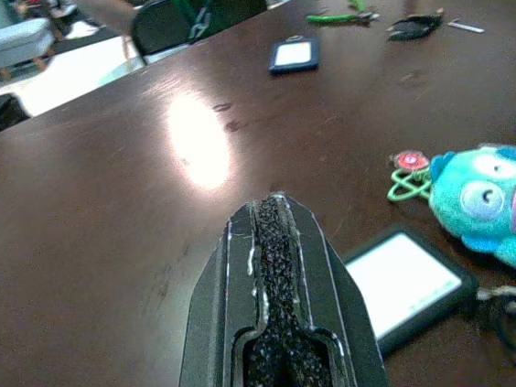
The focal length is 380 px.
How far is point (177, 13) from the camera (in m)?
0.974
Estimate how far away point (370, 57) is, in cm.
48.0
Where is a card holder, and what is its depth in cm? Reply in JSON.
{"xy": [402, 279], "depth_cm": 21.3}
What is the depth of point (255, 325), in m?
0.065
